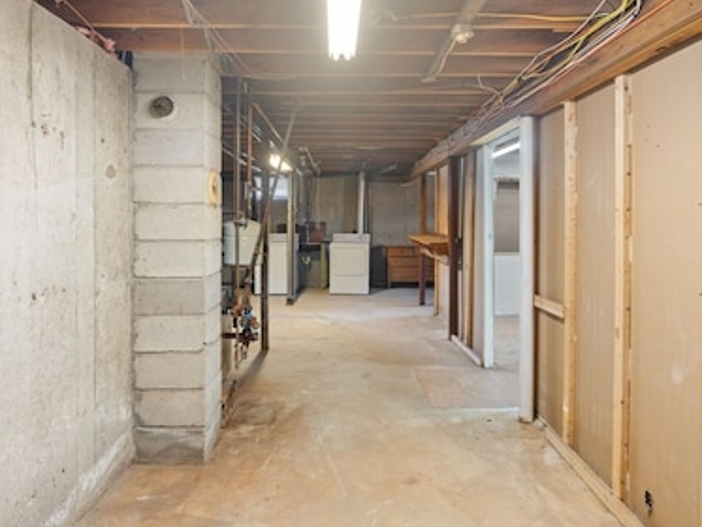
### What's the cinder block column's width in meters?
0.45

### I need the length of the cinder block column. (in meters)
2.19

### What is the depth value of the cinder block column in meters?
3.17

